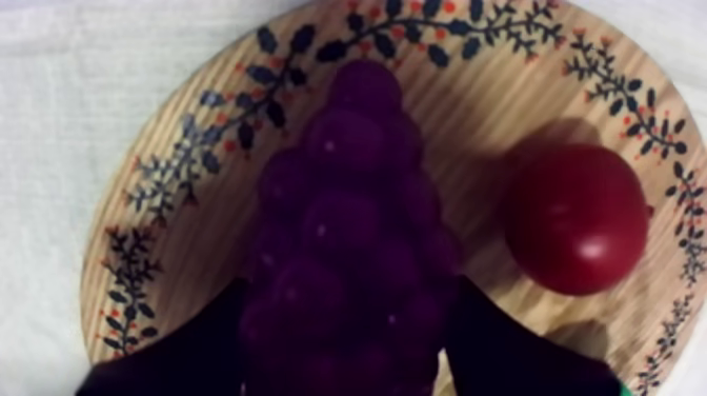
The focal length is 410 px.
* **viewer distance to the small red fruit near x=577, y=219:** 3.9 in
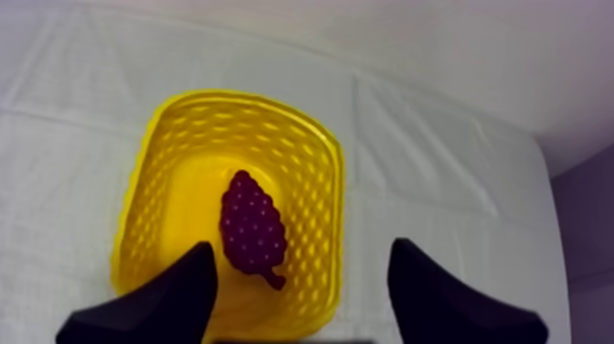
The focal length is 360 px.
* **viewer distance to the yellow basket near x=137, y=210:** 9.7 in
